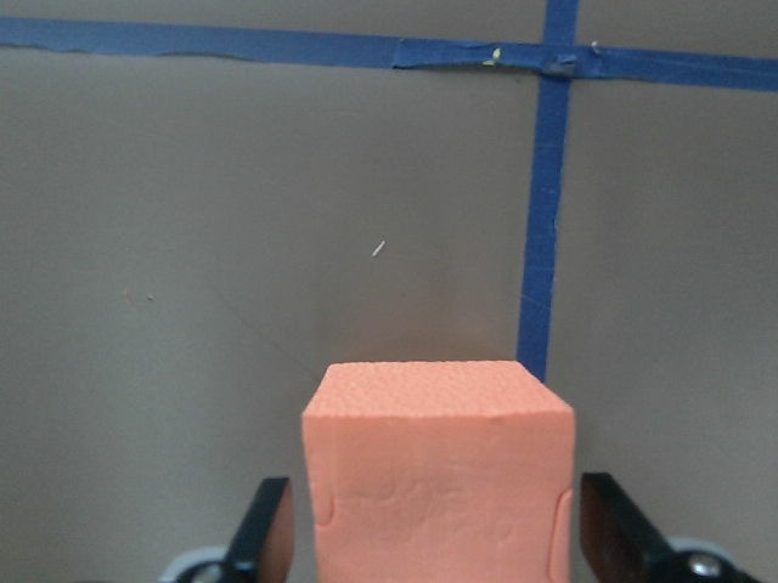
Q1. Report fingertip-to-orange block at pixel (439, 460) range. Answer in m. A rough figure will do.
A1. 0.05 meters.

